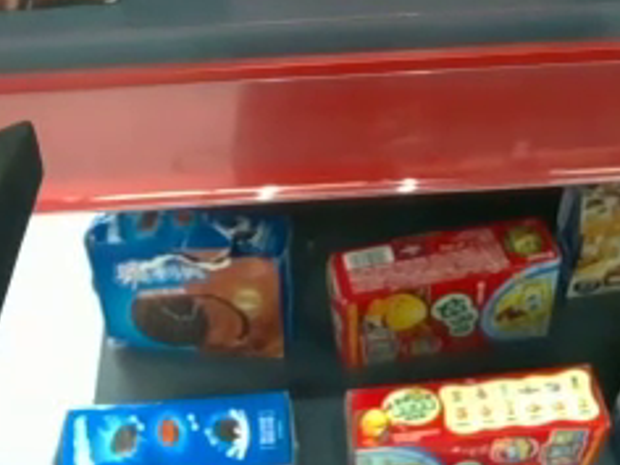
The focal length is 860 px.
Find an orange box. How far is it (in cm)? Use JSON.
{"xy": [476, 434], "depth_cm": 47.4}
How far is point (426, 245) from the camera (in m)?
0.55
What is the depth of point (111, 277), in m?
0.56
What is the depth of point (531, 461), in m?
0.50
